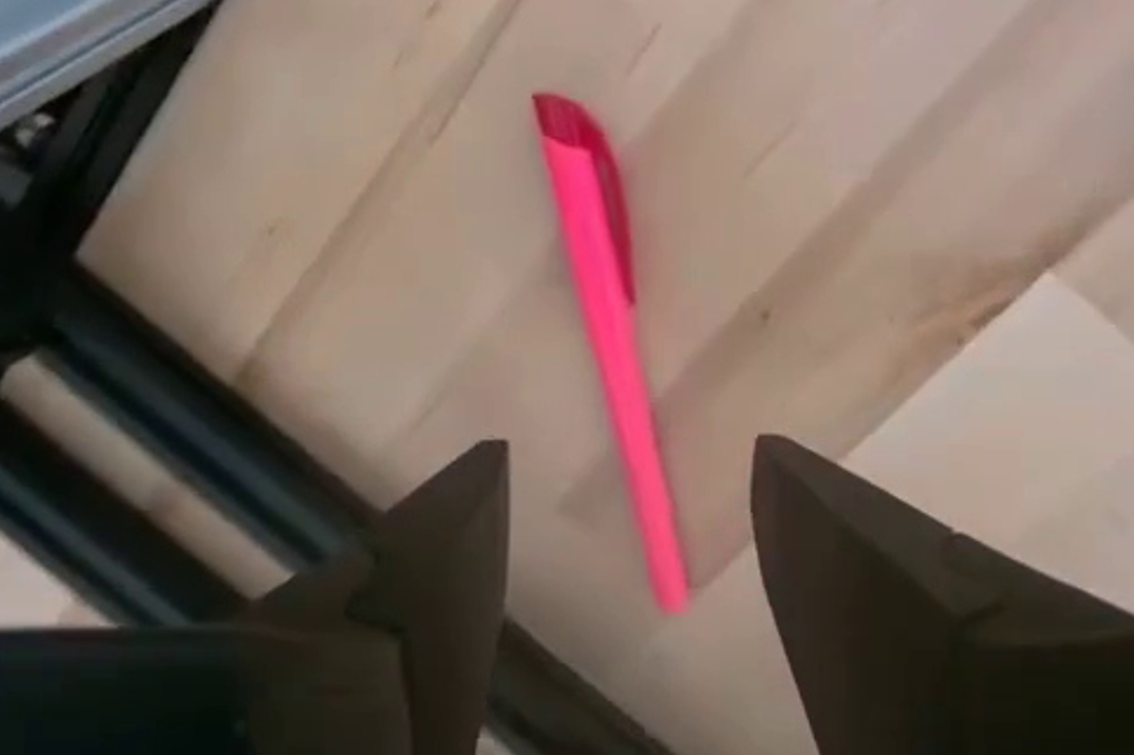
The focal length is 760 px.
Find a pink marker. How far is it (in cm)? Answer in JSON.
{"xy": [608, 335], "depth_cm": 18.6}
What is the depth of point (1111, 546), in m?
0.19
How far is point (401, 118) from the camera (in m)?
0.19
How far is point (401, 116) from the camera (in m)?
0.19
